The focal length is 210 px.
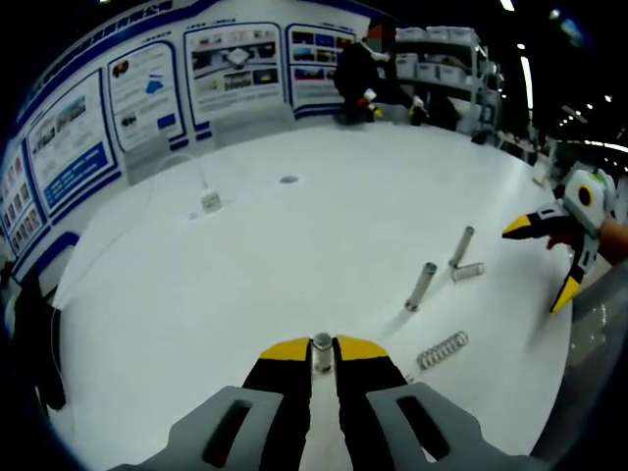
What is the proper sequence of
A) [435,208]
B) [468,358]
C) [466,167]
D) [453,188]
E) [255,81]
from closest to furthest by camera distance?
[468,358] → [435,208] → [453,188] → [466,167] → [255,81]

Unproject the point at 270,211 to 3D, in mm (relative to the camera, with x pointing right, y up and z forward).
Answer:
(-79, 48, 338)

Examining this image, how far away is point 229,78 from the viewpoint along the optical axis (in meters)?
1.34

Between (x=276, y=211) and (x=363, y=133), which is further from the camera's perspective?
(x=363, y=133)

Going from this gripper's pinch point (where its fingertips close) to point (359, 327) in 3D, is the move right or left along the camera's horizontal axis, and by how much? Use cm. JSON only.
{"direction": "right", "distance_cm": 3.5}

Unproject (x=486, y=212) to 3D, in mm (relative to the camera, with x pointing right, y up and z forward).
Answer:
(343, 57, 320)

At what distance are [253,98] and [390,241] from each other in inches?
80.26

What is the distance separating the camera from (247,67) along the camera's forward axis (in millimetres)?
1363

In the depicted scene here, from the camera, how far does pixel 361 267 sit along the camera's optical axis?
0.770 ft

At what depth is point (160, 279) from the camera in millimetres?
226

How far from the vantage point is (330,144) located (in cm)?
66.9

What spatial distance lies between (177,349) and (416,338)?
0.23m

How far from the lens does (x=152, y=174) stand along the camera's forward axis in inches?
49.70

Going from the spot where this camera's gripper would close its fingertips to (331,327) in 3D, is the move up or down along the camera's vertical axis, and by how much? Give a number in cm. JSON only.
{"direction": "down", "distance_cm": 2.2}

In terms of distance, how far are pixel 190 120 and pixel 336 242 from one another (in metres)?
1.95

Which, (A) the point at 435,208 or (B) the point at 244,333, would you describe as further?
(A) the point at 435,208

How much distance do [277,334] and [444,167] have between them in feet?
1.99

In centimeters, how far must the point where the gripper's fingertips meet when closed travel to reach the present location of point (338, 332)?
6.7

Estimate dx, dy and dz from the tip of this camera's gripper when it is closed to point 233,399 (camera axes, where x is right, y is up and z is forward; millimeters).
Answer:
(-31, 7, -67)

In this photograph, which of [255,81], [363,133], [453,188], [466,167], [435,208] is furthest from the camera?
[255,81]

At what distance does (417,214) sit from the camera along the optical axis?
0.32 m

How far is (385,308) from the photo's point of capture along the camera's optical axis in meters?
0.19

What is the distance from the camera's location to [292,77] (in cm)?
164.7

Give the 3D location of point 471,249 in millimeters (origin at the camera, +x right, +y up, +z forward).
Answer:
(224, -14, 244)

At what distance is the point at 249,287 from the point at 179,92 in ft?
6.54

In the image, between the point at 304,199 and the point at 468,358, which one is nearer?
the point at 468,358

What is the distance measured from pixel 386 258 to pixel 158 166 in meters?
1.85
